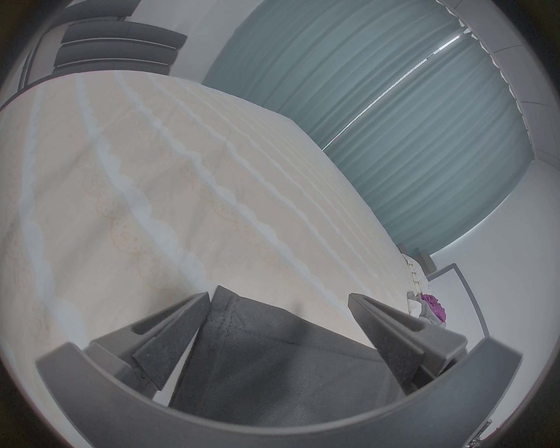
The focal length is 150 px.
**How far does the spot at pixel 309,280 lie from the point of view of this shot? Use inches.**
~6.5 inches

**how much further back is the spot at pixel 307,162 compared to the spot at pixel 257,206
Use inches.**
~11.5 inches

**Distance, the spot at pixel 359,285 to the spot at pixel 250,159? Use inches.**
~11.2 inches

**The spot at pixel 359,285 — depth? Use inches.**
~9.5 inches

